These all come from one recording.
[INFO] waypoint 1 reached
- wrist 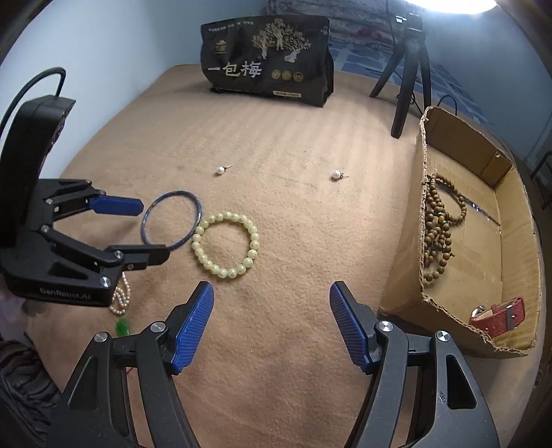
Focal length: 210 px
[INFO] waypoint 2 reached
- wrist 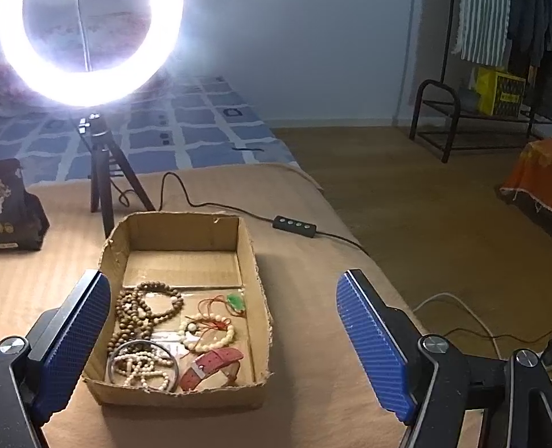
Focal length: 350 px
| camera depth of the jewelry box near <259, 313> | 36 cm |
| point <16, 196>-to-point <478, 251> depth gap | 71 cm |
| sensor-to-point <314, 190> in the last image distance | 68 cm |
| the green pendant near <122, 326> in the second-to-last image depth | 14 cm |
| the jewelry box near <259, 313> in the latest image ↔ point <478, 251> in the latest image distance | 106 cm |
